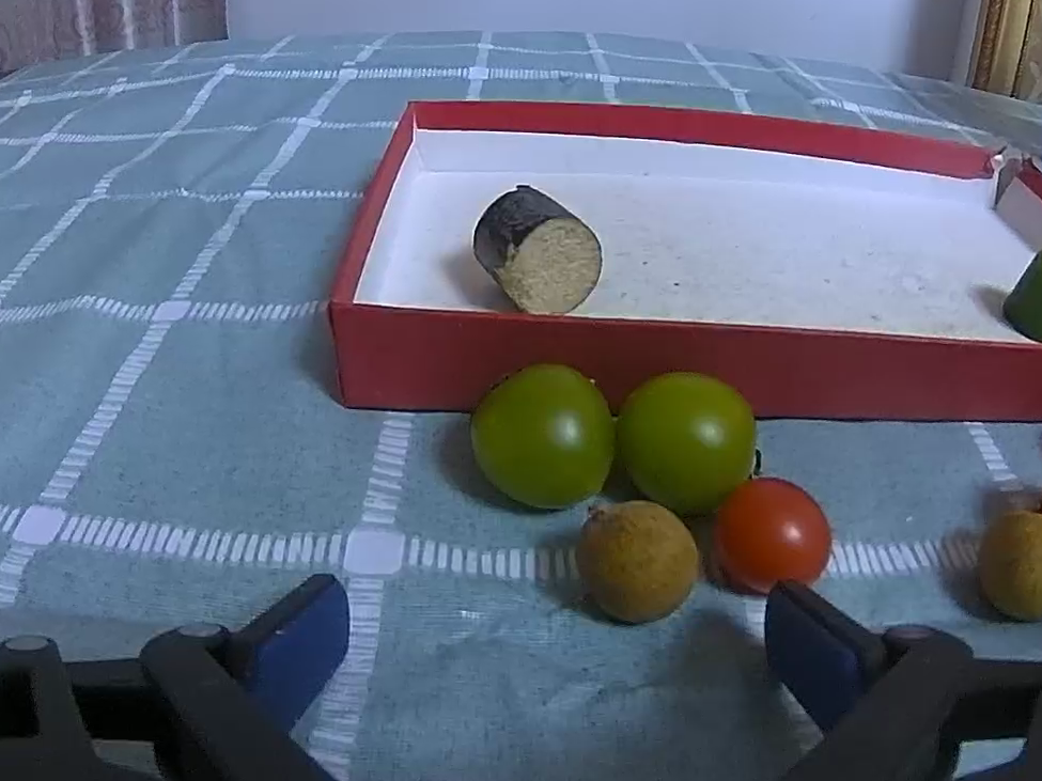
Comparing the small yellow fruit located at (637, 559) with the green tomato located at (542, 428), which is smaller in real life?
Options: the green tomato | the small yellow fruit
the small yellow fruit
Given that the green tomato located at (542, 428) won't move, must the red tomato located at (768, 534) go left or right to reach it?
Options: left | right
left
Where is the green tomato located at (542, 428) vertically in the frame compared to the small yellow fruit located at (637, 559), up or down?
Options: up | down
up
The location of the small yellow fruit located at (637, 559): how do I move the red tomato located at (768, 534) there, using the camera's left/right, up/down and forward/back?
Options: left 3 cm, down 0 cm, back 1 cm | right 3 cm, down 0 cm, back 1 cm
left 3 cm, down 0 cm, back 1 cm
